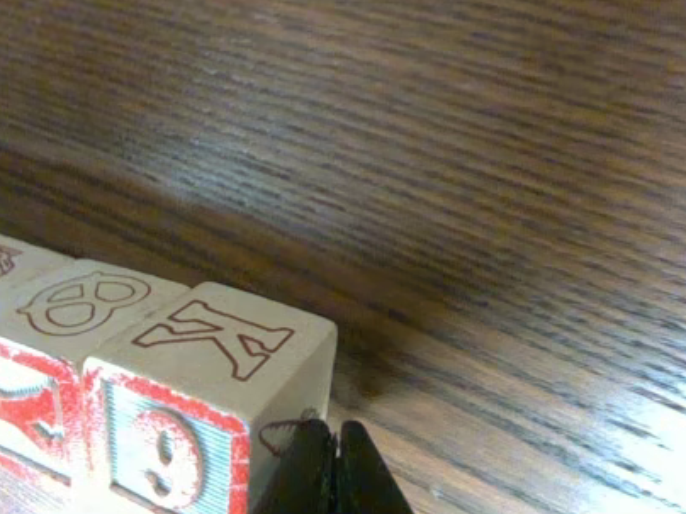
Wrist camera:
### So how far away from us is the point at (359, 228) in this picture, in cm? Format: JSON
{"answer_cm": 9.1}

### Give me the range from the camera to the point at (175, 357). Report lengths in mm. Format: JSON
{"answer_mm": 83}

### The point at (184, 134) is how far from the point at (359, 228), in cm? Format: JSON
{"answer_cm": 3.6}

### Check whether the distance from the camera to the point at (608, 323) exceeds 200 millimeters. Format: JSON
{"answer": false}

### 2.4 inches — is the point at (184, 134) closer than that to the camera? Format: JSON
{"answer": false}

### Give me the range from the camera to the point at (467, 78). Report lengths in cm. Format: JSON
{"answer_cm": 7.7}

